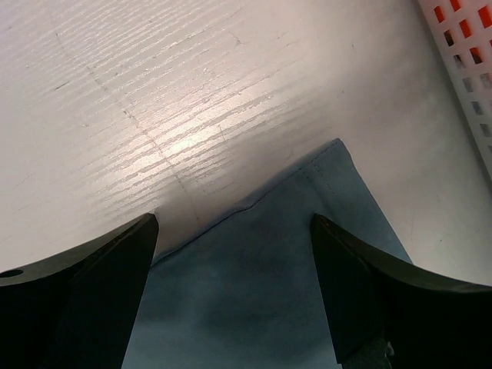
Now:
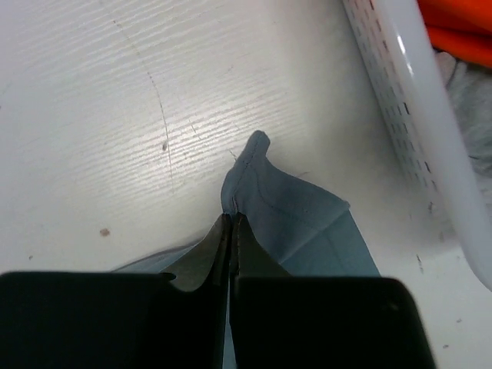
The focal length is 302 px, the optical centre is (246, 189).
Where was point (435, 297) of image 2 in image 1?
out of view
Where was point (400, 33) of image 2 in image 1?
out of view
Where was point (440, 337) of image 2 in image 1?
out of view
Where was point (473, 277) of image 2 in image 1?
out of view
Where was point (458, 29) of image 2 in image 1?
out of view
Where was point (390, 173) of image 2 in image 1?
out of view
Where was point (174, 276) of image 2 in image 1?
on the gripper
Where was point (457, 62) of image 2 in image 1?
out of view
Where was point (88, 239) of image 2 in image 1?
out of view
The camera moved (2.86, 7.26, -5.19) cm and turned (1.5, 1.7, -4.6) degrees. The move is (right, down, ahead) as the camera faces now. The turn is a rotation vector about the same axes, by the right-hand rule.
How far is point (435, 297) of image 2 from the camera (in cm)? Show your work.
Match in image 1: out of view, so can't triangulate
Estimated depth: about 22.3 cm
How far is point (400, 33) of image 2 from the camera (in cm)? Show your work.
Match in image 1: out of view, so can't triangulate
Estimated depth: about 10.5 cm
